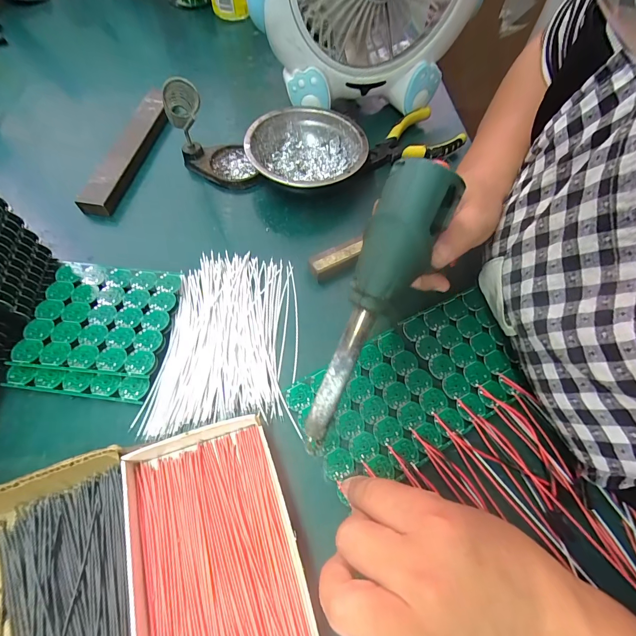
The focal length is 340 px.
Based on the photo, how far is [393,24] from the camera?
0.349 metres

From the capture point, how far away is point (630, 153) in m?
0.169

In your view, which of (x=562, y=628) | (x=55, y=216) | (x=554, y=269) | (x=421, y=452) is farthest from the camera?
(x=55, y=216)

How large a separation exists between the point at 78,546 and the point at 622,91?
404mm

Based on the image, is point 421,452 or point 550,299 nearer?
point 550,299

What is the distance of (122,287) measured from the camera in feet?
0.955

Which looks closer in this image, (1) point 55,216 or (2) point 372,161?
(2) point 372,161

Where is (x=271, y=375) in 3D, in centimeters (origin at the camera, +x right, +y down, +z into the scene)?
(-3.8, 4.6, 26.9)

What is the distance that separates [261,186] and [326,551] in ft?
1.116

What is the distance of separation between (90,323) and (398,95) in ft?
1.350

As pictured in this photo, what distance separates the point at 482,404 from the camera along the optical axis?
26.1 cm

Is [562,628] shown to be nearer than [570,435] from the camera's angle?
Yes

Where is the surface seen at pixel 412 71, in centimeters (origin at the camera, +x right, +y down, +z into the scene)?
(10.7, -28.0, 38.0)

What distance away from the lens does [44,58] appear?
0.617 m

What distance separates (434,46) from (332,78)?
4.59 inches

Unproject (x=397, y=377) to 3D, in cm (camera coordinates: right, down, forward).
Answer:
(6.4, 4.8, 27.0)

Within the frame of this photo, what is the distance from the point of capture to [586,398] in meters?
0.190

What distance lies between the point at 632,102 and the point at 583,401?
0.529 feet

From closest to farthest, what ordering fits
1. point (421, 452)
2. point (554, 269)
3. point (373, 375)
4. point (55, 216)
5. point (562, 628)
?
point (562, 628)
point (554, 269)
point (421, 452)
point (373, 375)
point (55, 216)

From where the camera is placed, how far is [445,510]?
0.163m

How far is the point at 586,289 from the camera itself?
0.632 feet

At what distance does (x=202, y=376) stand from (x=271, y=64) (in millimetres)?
433

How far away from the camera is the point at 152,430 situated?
24.8 centimetres
